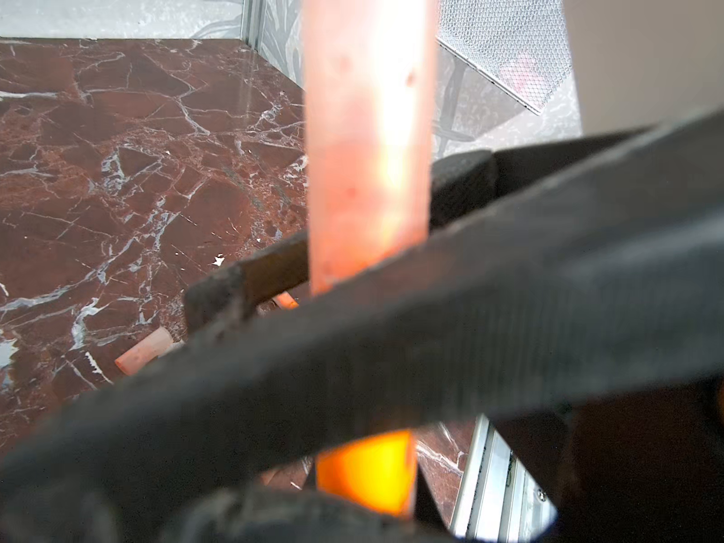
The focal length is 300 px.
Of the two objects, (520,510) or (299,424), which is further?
(520,510)

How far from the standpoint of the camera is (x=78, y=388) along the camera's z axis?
217 mm

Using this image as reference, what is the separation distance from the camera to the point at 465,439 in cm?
30.6

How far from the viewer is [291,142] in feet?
1.630

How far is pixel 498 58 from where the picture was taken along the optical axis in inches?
17.53

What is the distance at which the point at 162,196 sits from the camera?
1.111 feet

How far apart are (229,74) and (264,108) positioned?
0.316ft

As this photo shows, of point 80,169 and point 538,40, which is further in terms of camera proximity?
point 538,40

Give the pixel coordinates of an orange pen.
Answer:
(365,465)

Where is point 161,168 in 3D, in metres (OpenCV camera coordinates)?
(-0.234, -0.114, 0.361)

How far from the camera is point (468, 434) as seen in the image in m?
0.311

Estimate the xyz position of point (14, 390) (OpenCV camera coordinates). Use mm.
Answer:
(-227, 72, 204)

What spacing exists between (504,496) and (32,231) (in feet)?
1.564

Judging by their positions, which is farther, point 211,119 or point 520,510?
point 211,119

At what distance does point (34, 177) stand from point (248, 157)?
217mm

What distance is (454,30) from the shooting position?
0.458 metres

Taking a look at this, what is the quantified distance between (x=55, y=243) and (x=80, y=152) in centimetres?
12.0

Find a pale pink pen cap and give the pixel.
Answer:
(367, 140)

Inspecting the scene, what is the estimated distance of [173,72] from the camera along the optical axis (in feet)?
1.585
